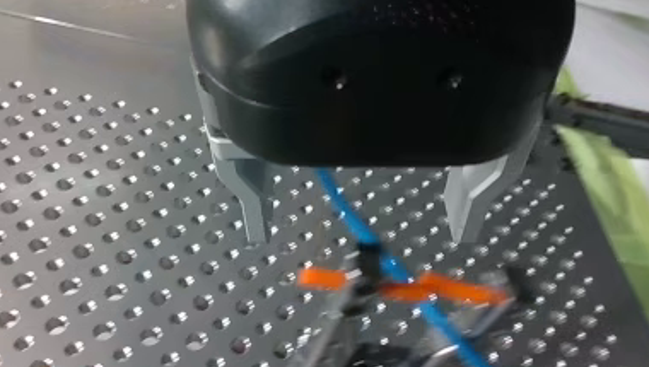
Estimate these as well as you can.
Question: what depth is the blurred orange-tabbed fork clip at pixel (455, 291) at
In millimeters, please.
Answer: Approx. 91 millimeters

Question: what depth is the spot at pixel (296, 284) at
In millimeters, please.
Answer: Approx. 270 millimeters

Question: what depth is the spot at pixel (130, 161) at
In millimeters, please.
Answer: Approx. 298 millimeters

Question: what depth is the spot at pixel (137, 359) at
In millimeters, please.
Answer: Approx. 224 millimeters

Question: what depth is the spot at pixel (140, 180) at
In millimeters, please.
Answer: Approx. 291 millimeters

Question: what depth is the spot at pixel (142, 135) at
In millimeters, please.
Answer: Approx. 317 millimeters

